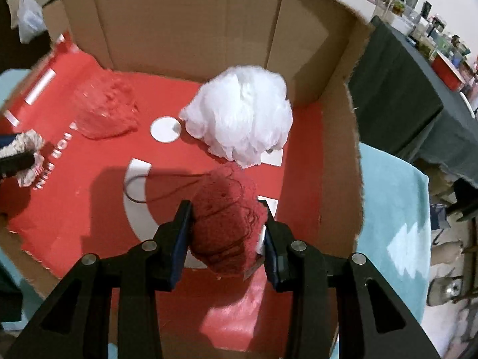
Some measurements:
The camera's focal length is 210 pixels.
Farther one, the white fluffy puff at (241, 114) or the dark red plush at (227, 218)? white fluffy puff
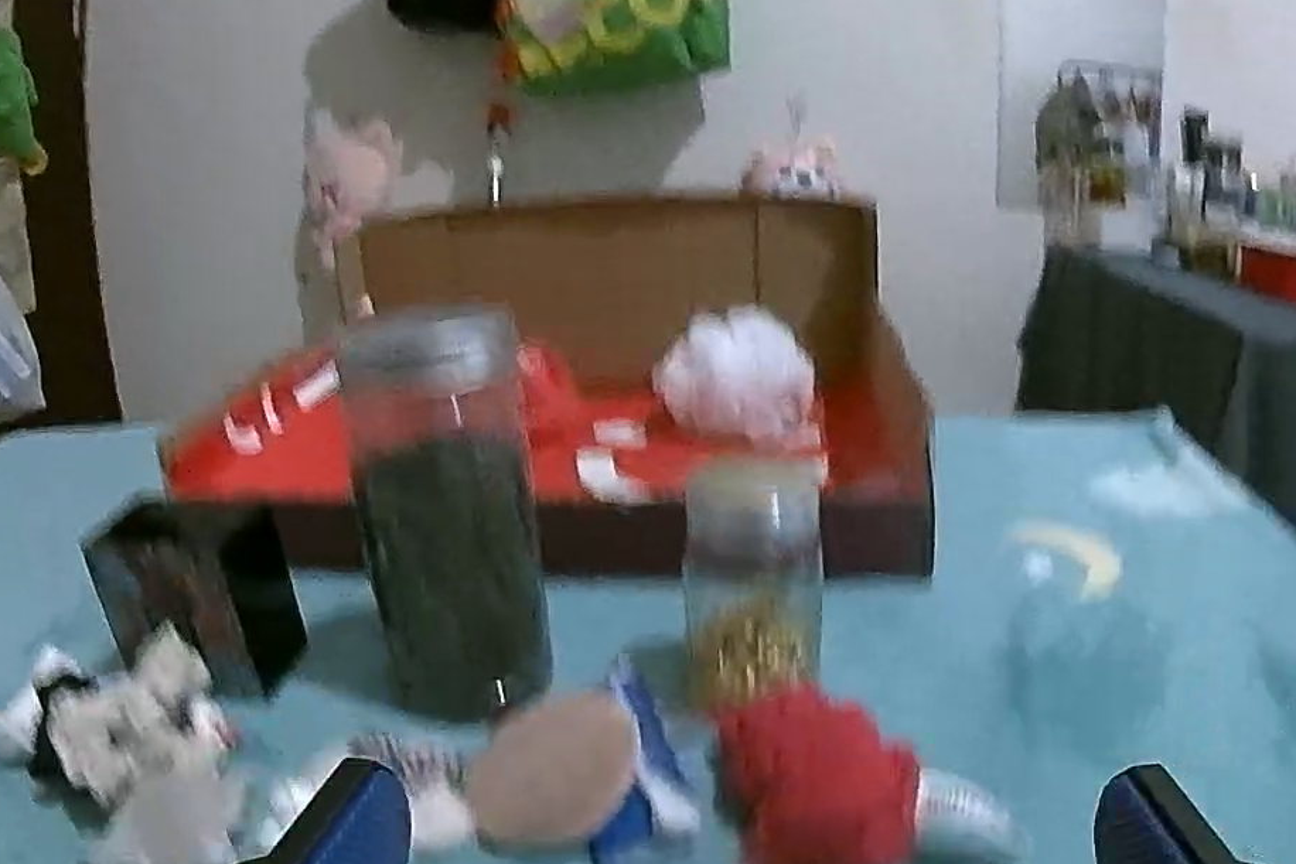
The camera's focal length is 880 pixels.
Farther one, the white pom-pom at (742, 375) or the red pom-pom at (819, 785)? white pom-pom
